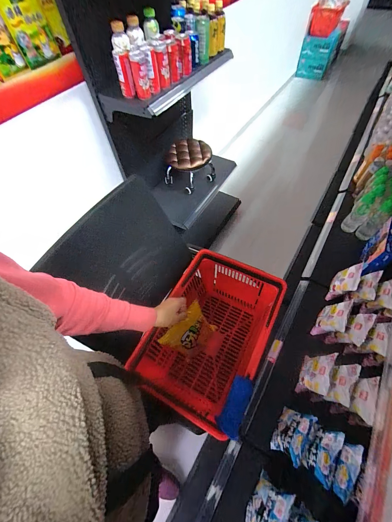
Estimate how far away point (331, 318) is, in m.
0.83
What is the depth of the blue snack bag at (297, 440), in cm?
68.2
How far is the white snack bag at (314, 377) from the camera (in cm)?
77.0
